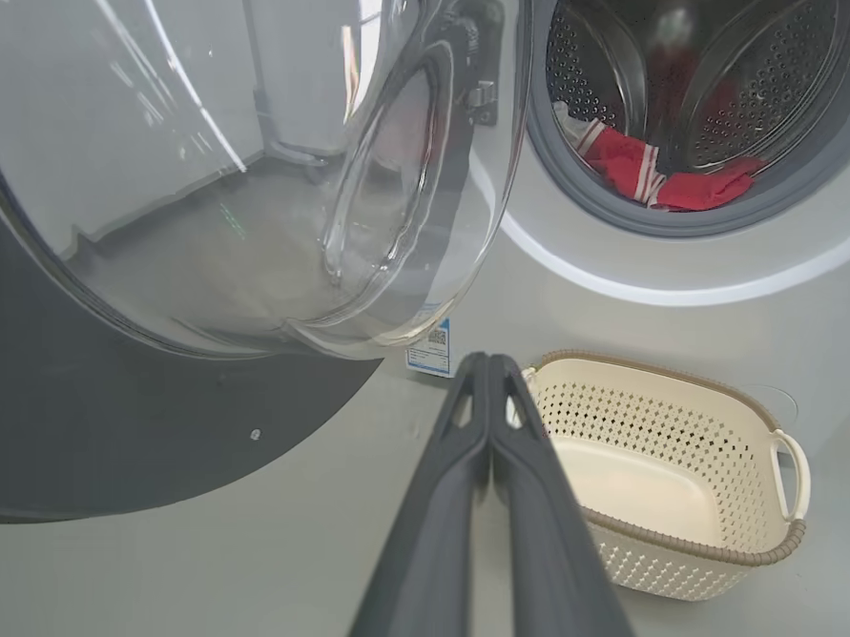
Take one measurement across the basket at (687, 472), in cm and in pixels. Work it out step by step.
Actual size: about 23.9 cm
Edges: (641, 365), (735, 583)
Apparent size = sqrt((735 - 641)^2 + (583 - 365)^2) = 237 px
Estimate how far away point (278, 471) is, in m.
0.568
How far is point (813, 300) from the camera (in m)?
0.475
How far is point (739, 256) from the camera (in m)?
0.481
